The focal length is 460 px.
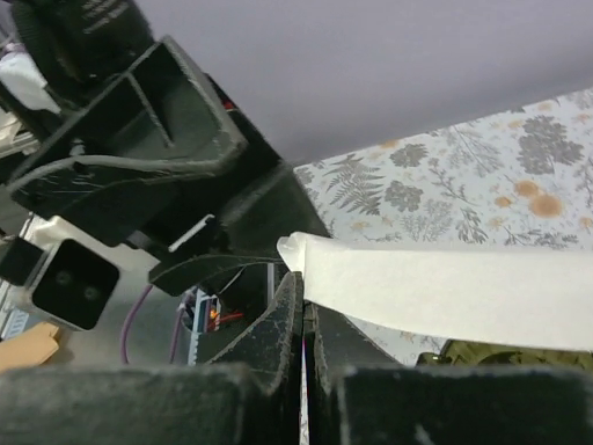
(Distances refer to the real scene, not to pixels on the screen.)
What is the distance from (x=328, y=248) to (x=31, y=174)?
0.457 feet

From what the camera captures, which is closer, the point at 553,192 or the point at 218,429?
the point at 218,429

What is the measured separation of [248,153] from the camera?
24.1 centimetres

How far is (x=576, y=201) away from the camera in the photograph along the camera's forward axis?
0.591 meters

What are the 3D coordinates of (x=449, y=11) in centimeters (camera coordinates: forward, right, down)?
(68.4, 23.3, -32.1)

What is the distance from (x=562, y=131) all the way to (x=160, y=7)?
62.8 cm

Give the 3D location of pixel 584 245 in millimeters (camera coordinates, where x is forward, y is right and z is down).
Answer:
(548, 357, 28)

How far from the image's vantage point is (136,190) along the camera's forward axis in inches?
8.79

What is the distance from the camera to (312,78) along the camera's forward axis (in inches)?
30.05

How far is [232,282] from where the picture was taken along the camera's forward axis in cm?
61.9

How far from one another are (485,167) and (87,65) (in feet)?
1.925

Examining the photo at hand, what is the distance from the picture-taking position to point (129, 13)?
25.9 cm

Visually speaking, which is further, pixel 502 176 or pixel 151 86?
pixel 502 176

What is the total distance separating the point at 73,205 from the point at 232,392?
0.204 metres

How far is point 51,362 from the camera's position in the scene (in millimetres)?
716

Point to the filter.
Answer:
(485, 292)

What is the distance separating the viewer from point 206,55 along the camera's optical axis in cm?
72.8

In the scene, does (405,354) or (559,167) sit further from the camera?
(559,167)
